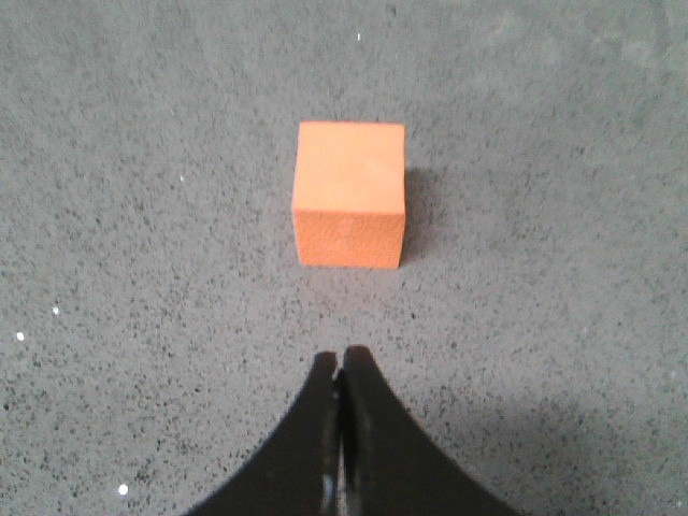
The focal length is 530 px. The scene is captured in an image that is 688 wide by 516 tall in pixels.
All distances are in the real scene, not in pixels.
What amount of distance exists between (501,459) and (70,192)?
303 mm

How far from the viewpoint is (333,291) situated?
309 mm

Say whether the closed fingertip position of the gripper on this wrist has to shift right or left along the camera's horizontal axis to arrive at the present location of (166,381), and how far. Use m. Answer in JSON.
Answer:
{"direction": "left", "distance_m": 0.095}

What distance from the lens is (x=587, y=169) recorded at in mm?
357

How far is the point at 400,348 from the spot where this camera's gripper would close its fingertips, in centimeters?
17.7

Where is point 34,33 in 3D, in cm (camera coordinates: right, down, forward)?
(-25.2, -17.4, 44.0)

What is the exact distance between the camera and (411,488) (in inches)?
2.59

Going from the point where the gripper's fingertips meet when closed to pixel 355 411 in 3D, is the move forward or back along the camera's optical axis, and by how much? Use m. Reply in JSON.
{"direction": "back", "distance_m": 0.028}

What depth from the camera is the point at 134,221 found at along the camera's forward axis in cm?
33.6

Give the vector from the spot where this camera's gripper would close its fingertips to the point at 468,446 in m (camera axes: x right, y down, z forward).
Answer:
(0.060, 0.067, 0.146)

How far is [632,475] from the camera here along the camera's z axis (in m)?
0.255

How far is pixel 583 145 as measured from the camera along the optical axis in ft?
1.208

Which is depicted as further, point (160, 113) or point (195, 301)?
point (160, 113)

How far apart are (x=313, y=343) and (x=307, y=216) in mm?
71

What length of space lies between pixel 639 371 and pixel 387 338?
0.133m

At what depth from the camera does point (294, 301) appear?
306 millimetres

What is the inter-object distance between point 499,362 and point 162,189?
0.235 m

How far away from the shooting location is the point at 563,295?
1.005ft

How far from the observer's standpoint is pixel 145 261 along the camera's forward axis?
1.050 ft

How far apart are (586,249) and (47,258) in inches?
12.81

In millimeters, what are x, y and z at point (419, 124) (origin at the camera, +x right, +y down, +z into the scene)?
(57, -87, 381)

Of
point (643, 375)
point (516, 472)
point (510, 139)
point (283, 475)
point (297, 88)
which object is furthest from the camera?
point (297, 88)

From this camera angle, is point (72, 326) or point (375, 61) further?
point (375, 61)

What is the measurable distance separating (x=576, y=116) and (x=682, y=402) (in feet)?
0.674

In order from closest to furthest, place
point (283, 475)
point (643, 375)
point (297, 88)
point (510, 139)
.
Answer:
1. point (283, 475)
2. point (643, 375)
3. point (510, 139)
4. point (297, 88)

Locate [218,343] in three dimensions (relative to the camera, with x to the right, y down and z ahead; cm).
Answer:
(-6.7, 5.4, 29.2)

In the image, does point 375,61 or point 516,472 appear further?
point 375,61
